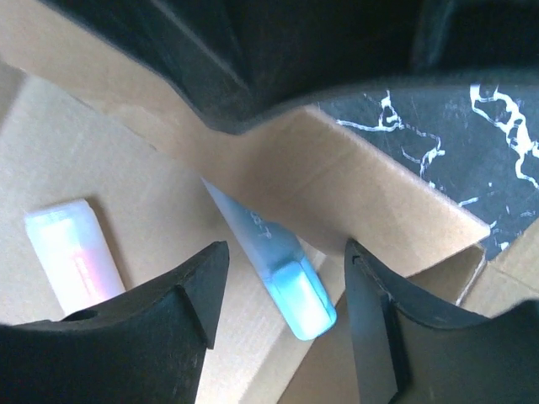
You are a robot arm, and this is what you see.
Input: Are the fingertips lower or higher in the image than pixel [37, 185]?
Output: In the image, the fingertips appear lower than pixel [37, 185].
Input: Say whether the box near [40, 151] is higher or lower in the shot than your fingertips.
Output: In the shot, the box near [40, 151] appears higher than the fingertips.
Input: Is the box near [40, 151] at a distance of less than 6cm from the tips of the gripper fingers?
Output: No.
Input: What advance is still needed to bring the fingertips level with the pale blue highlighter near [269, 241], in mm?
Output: The gripper's remaining advance to be level with the pale blue highlighter near [269, 241] is 9mm.
